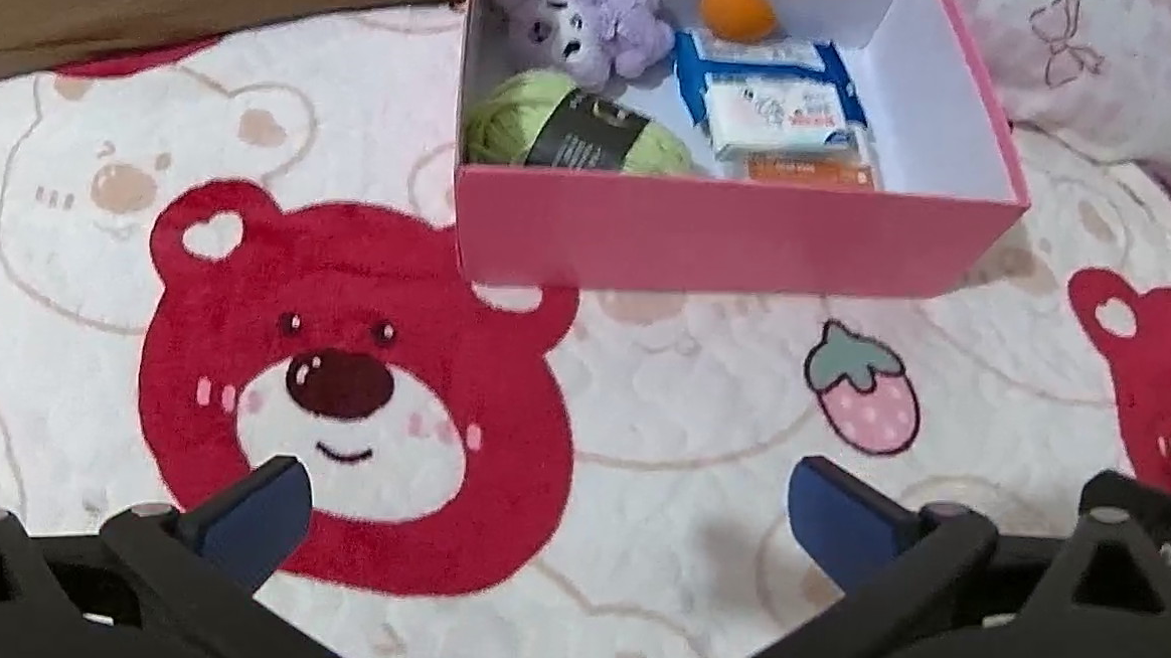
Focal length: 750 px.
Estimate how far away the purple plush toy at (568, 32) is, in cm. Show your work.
Physical span ≈ 10.1 cm
Edge pixels: (509, 26), (672, 43)
Span in the image = √((672 - 509)² + (43 - 26)²) = 164 px
Depth = focal length × physical span / span in the image = 750 × 10.1 / 164 = 46.2 cm
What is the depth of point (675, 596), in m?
0.320
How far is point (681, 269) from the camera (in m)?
0.375
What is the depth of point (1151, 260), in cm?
42.2
